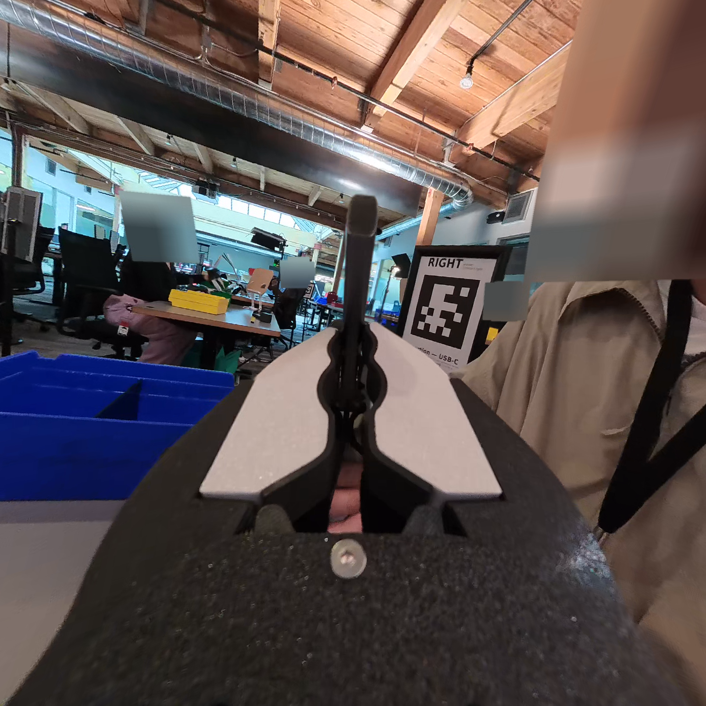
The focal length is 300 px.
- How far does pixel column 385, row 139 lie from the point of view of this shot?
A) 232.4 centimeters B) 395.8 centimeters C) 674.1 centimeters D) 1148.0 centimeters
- B) 395.8 centimeters
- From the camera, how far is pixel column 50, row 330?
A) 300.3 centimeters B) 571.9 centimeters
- A) 300.3 centimeters
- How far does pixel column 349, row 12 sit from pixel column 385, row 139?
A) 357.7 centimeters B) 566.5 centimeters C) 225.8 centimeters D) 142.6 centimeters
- D) 142.6 centimeters
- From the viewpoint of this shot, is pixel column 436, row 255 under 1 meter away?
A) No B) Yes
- B) Yes
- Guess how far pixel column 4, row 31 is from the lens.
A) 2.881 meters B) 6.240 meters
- A) 2.881 meters
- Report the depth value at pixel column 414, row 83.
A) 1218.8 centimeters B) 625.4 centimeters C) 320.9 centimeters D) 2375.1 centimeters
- C) 320.9 centimeters
